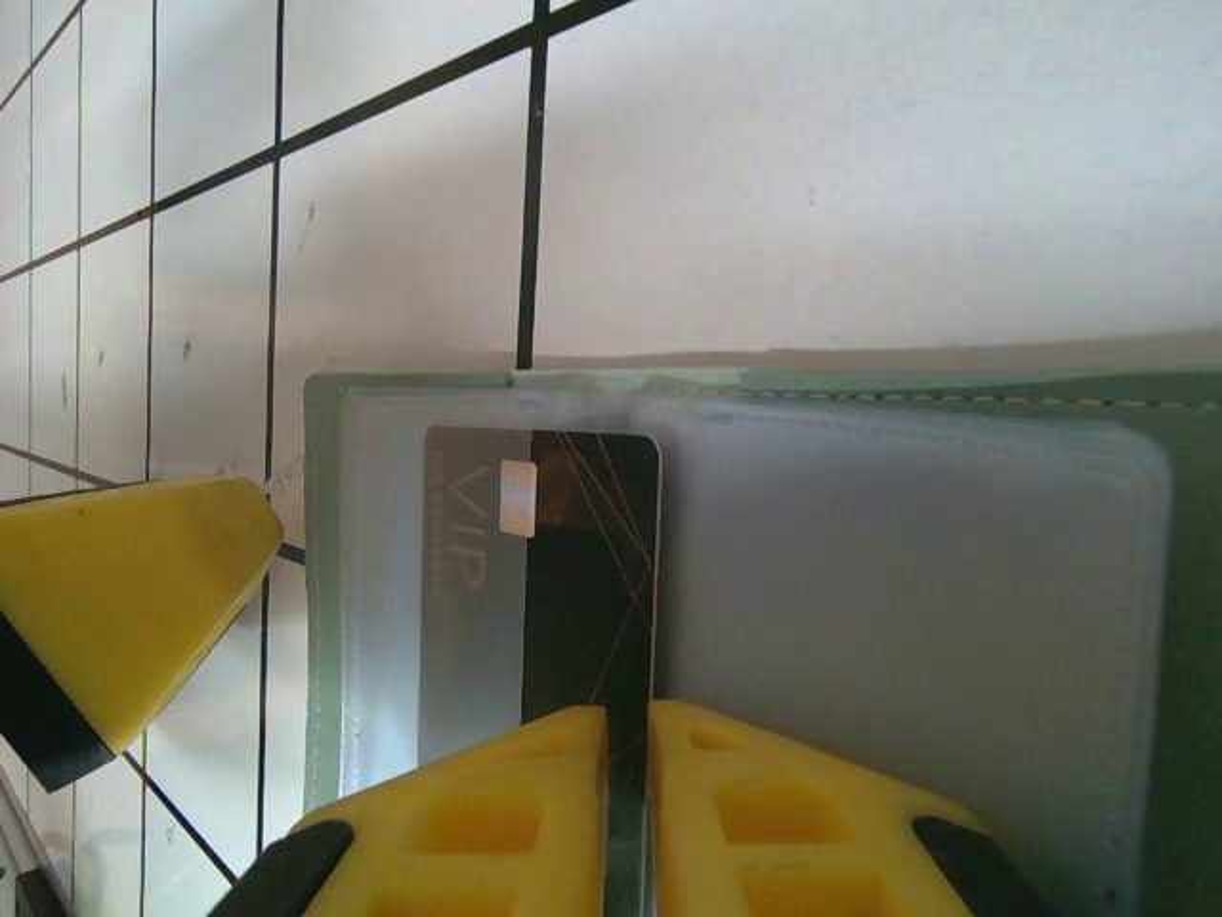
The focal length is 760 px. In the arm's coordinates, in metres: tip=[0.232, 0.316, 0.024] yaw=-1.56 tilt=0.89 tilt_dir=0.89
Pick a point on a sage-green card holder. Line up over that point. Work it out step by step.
Sage-green card holder: at (327, 575)
Going straight down, the gripper lands at: (686, 724)
Offset right in the image ≈ -0.094 m
Offset up in the image ≈ 0.016 m
Image right, in the arm's axes = (cos(yaw), sin(yaw)) = (cos(-1.56), sin(-1.56)) = (0.011, -1.000)
Image up, in the arm's axes = (-sin(yaw), cos(yaw)) = (1.000, 0.011)
Move = offset right · image right + offset up · image up = -0.094 · (0.011, -1.000) + 0.016 · (1.000, 0.011) = (0.015, 0.094) m
Goal = tip + move = (0.232, 0.316) + (0.015, 0.094) = (0.247, 0.410) m
Distance to move = √(0.015² + 0.094²) = 0.095 m
Lined up to begin with (within 0.02 m)? 0.095 ≥ 0.02, so no
